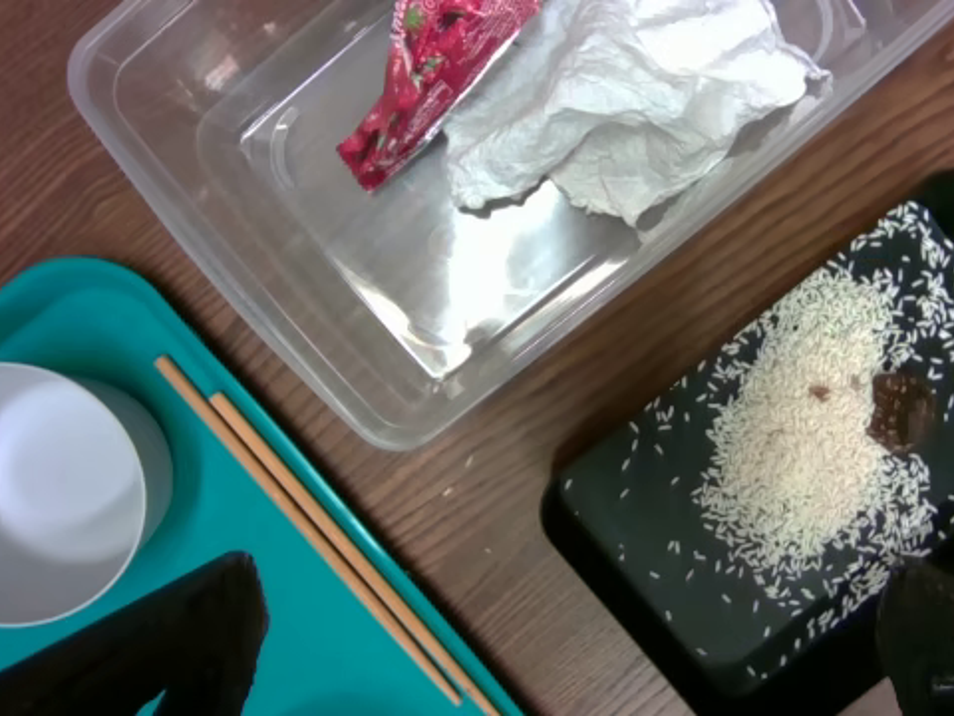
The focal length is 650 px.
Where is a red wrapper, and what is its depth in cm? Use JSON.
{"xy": [452, 32], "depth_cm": 28.6}
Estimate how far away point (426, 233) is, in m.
0.330
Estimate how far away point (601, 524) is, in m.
0.350
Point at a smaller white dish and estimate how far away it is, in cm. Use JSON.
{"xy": [54, 464], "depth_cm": 32.4}
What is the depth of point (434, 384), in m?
0.338
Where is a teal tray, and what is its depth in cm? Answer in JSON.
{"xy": [78, 319], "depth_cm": 32.4}
